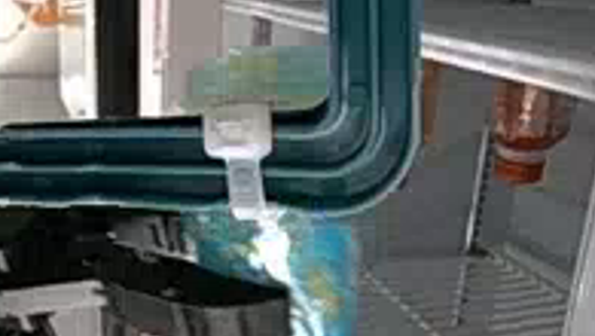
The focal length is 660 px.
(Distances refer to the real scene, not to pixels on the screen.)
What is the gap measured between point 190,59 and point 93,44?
108mm

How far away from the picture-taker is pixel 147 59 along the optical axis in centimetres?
60.0

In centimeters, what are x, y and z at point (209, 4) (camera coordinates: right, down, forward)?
(-8.2, -14.8, 59.2)

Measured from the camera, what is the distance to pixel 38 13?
618 mm

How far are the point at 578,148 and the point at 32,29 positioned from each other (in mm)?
564

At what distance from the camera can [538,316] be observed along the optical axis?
67.6 centimetres

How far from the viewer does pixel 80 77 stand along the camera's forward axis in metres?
0.63

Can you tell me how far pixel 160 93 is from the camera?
0.60 meters

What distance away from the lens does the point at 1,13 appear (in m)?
0.61

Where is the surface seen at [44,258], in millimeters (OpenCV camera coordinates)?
(-120, 43, 299)

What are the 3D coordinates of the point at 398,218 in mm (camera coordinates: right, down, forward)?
(108, 56, 765)

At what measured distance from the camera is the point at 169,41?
23.09 inches

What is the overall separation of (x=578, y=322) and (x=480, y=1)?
0.51 m

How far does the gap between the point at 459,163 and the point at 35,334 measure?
525 mm

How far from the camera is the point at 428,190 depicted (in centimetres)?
77.0

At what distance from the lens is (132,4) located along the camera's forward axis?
575 millimetres

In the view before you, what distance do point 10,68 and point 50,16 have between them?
0.07m
